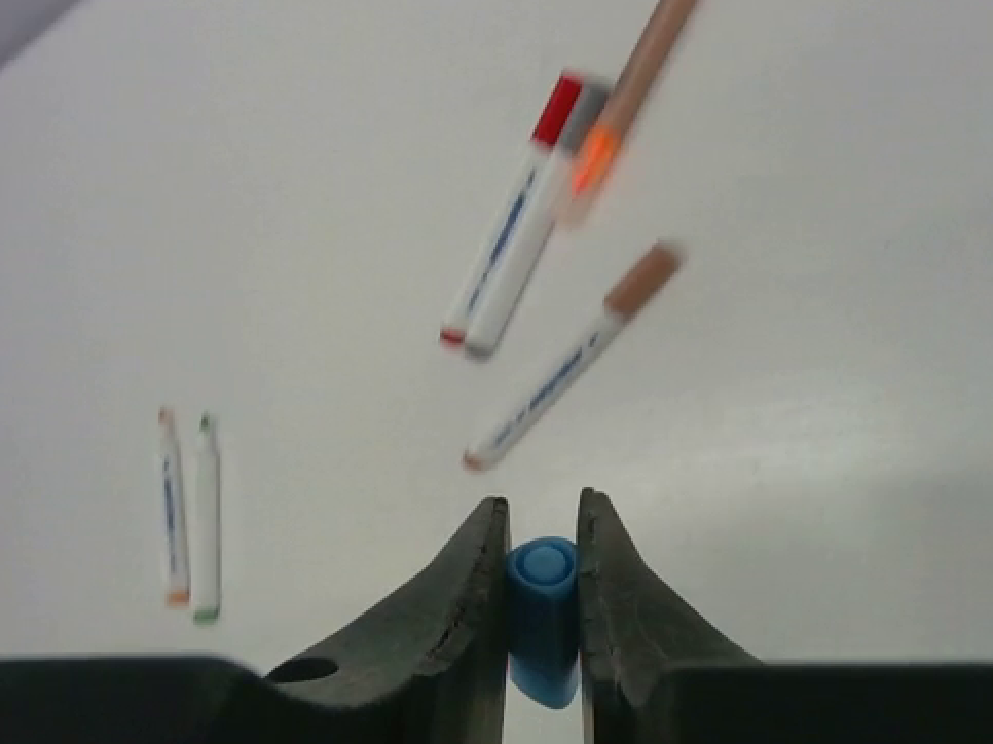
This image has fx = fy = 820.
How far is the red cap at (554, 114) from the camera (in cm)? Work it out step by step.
Physical size: about 2.9 cm
Opposite edges: (540, 143), (574, 77)
Apparent size = sqrt((574 - 540)^2 + (143 - 77)^2) = 74 px
Depth = focal length * physical size / apparent size = 820 * 2.9 / 74 = 32.1 cm
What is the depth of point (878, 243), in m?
0.27
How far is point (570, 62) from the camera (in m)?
0.33
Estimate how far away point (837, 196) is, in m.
0.27
